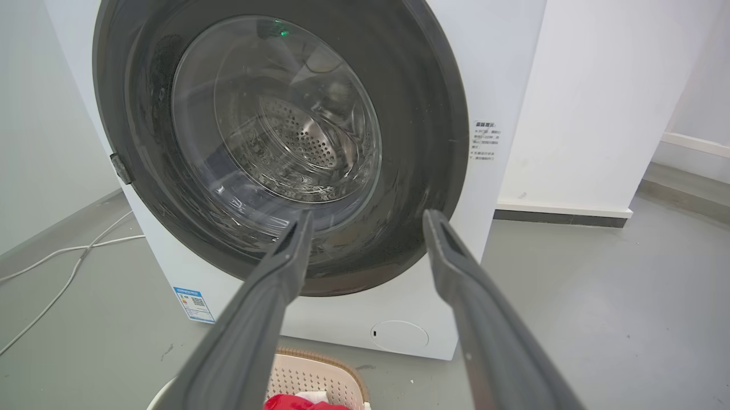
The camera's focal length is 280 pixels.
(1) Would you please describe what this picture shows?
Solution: A two-fingered gripper points towards a white front-loading washing machine with a closed dark round door, with a basket holding red and white fabric on the grey floor in front of it.
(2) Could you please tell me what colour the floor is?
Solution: The floor is grey.
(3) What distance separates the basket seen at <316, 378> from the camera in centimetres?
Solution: 50.8 cm.
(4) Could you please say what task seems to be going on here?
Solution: It looks like a gripper is being used to do laundry at a washing machine.
